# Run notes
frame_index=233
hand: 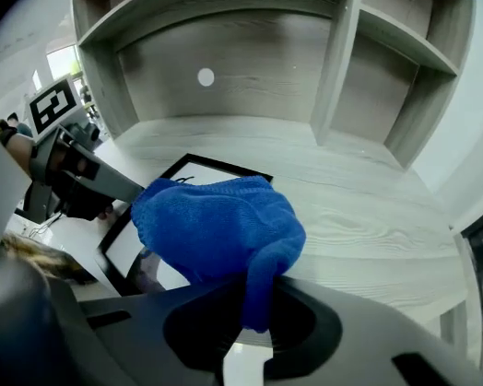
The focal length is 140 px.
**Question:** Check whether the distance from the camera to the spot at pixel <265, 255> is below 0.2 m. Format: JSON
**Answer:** {"estimate": true}

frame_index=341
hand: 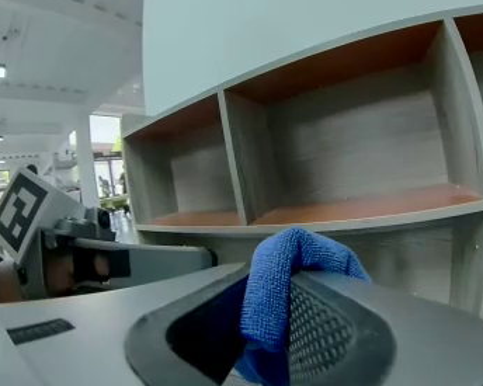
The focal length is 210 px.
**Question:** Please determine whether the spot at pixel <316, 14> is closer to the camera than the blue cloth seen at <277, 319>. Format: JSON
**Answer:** {"estimate": false}

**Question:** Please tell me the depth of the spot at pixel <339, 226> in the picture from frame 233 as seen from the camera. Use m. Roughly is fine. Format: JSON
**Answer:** {"estimate_m": 0.14}

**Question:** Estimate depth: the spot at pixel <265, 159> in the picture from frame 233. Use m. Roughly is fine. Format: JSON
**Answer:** {"estimate_m": 0.23}

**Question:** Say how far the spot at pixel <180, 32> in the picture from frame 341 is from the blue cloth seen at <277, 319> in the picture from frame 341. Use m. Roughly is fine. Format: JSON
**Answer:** {"estimate_m": 0.68}

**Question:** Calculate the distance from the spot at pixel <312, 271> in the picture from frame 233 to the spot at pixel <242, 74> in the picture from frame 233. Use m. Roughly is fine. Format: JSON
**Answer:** {"estimate_m": 0.43}

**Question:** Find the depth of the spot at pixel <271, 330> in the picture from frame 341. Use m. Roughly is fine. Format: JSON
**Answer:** {"estimate_m": 0.09}

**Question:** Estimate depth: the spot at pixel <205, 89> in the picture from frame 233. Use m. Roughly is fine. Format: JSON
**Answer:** {"estimate_m": 0.35}

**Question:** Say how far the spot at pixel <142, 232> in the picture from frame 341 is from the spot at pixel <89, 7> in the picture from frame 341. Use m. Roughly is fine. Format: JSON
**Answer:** {"estimate_m": 2.48}

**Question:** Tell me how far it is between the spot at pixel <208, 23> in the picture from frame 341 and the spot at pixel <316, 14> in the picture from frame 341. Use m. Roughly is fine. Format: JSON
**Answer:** {"estimate_m": 0.29}

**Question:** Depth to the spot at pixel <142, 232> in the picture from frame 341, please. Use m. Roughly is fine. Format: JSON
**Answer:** {"estimate_m": 0.50}

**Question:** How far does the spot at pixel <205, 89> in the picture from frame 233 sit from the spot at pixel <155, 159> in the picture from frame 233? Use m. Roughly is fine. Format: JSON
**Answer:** {"estimate_m": 0.25}

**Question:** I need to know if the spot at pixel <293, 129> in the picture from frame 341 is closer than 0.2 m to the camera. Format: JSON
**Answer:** {"estimate": false}

